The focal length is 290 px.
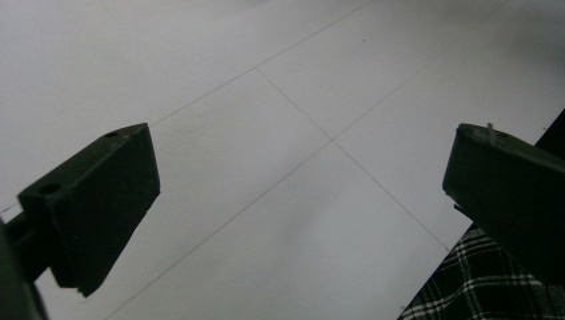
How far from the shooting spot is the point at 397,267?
0.180m

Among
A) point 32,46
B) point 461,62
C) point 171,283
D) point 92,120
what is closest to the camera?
point 171,283

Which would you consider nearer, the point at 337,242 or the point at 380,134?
the point at 337,242

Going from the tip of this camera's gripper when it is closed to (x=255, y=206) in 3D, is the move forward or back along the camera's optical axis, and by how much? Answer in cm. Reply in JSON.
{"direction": "forward", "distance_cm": 8.3}

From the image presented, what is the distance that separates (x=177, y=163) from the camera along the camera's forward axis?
0.657 feet

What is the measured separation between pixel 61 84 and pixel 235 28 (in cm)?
14.9

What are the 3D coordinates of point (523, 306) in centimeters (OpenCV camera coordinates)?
(13.8, 8.4, 16.6)

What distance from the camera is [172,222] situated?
181 mm

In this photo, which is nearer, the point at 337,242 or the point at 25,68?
the point at 337,242

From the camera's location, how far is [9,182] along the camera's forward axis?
7.22 inches

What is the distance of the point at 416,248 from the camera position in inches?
7.36

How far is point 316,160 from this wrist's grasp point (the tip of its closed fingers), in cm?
10.5

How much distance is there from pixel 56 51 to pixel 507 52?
41.3cm

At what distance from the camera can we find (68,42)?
24.3 cm

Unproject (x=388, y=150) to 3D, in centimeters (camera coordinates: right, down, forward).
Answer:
(8.1, -0.8, 22.0)

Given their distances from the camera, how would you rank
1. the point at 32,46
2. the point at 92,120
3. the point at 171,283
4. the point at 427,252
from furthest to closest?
1. the point at 32,46
2. the point at 92,120
3. the point at 427,252
4. the point at 171,283

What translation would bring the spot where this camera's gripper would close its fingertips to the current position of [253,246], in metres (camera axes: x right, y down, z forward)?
(-0.023, 0.058, 0.071)

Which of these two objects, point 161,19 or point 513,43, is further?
point 513,43

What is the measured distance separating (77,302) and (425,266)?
0.204 m

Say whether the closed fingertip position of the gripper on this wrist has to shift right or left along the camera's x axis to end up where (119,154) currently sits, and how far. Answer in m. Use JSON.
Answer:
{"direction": "left", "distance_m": 0.046}

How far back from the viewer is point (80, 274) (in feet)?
0.206

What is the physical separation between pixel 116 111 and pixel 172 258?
0.393 feet

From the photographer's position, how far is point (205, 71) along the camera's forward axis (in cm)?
24.1

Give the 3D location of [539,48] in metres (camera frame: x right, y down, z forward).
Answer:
(0.260, -0.113, 0.291)

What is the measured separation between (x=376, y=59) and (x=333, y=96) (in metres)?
0.064

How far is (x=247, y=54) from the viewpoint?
25.4cm

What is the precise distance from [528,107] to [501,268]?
161mm
